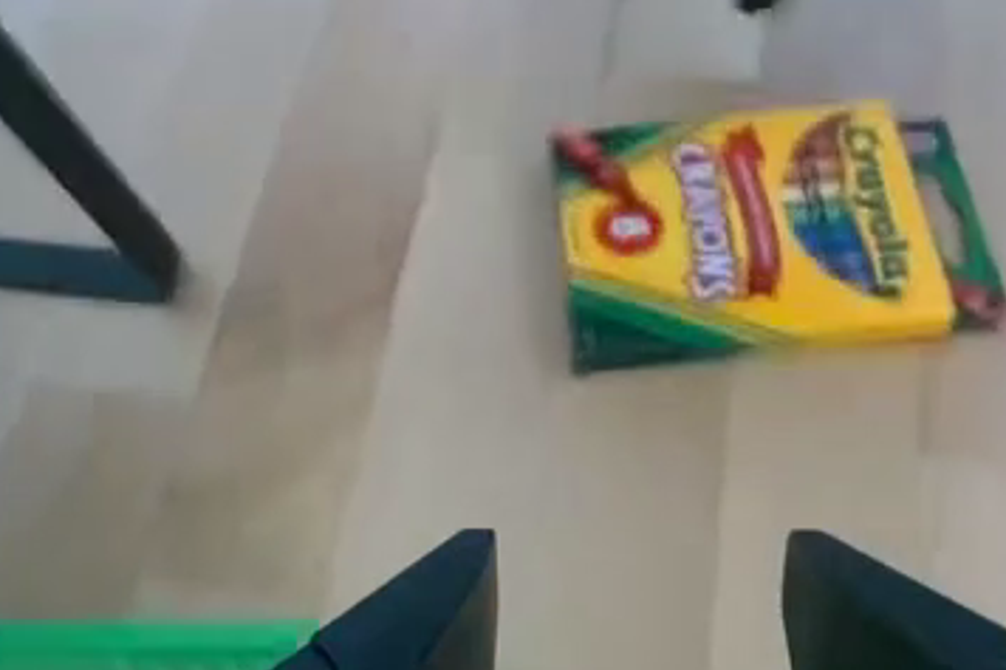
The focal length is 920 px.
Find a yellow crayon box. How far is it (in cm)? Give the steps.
Location: (744, 219)
Endpoints: (562, 250), (973, 211)
Span in pixels = √((973 − 562)² + (250 − 211)²) = 413 px
Actual span ≈ 11.4 cm
Depth = focal length × actual span ÷ span in pixels = 920 × 11.4 ÷ 413 = 25.4 cm
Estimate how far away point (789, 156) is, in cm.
25.2
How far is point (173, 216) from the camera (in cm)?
26.9
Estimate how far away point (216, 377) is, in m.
0.25
